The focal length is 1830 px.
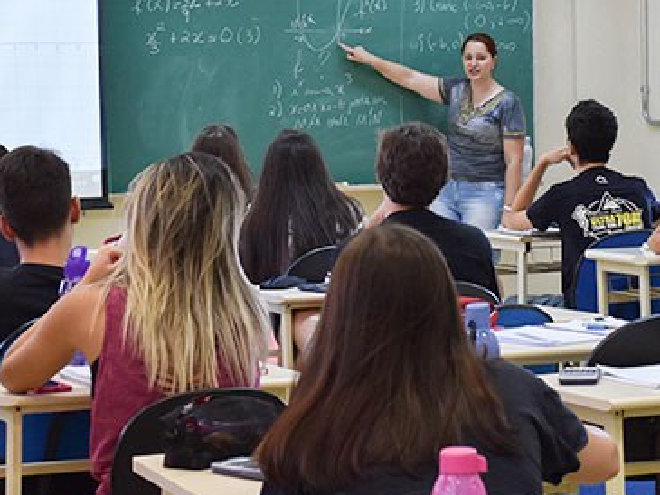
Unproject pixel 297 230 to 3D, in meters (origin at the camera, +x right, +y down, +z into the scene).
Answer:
(-0.11, -0.06, 5.98)

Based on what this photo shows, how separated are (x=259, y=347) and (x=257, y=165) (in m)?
5.77

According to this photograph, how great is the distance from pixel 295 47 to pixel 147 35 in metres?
0.79

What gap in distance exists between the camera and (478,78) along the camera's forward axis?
9324 mm

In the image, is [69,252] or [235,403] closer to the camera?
[235,403]

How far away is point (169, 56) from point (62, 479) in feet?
17.5

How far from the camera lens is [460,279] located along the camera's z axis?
5.32m

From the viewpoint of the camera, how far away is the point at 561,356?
14.2 feet

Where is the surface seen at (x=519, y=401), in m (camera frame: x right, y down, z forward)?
(0.27, 0.22, 2.63)

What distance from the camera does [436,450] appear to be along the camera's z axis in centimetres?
250

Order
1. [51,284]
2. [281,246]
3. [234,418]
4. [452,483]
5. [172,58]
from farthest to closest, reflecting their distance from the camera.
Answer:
[172,58]
[281,246]
[51,284]
[234,418]
[452,483]

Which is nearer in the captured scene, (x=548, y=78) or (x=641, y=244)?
(x=641, y=244)

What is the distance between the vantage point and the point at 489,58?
927 cm

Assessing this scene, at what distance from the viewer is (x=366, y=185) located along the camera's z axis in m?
9.58

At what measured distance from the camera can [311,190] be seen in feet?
19.8

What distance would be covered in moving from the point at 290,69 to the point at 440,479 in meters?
7.29

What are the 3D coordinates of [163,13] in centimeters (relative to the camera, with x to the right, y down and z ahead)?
(-83, -116, 912)

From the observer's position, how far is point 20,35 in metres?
8.77

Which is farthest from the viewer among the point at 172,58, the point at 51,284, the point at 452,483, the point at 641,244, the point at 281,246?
the point at 172,58

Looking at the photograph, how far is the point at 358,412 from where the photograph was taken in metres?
2.50

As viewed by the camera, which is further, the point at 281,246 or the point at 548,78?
the point at 548,78

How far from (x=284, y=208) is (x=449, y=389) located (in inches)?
139

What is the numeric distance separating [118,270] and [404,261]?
1.31 metres
